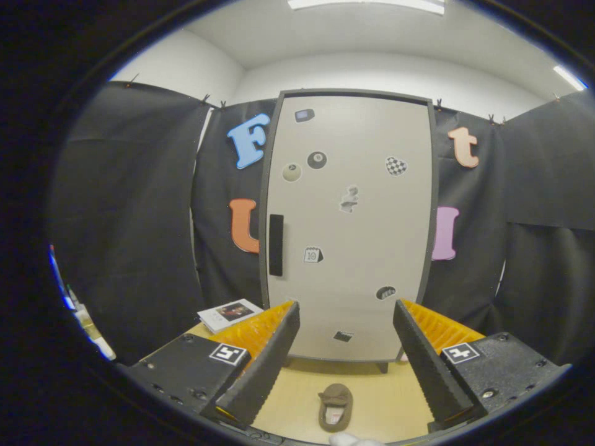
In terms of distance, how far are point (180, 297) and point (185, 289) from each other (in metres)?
0.078

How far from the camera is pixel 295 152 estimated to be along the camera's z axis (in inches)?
16.85

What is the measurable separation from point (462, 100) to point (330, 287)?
1.726 metres

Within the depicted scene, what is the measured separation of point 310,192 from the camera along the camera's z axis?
42.3cm

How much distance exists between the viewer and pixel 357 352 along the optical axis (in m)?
0.421

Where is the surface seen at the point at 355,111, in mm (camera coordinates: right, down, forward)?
(118, -301, 392)

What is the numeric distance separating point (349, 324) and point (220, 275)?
3.357 feet

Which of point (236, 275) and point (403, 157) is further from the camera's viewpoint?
point (236, 275)

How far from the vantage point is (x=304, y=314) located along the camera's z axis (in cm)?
44.5

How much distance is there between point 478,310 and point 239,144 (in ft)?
6.336

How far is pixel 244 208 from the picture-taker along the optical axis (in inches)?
45.51

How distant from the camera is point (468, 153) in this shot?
82.1 cm

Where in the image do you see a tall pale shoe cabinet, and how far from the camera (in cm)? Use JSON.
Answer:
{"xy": [351, 248], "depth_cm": 40.8}

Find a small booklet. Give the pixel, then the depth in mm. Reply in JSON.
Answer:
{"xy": [230, 314], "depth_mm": 794}

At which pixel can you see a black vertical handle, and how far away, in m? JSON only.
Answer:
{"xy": [276, 244], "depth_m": 0.440}

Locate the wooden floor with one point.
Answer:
(379,396)

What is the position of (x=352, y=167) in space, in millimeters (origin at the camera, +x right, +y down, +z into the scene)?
(110, -134, 399)

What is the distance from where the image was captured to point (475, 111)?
2.718 feet

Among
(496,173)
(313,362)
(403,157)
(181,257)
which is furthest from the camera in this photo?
(181,257)

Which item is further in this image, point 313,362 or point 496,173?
point 496,173

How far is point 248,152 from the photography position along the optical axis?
1.147 meters

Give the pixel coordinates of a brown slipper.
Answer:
[336, 406]
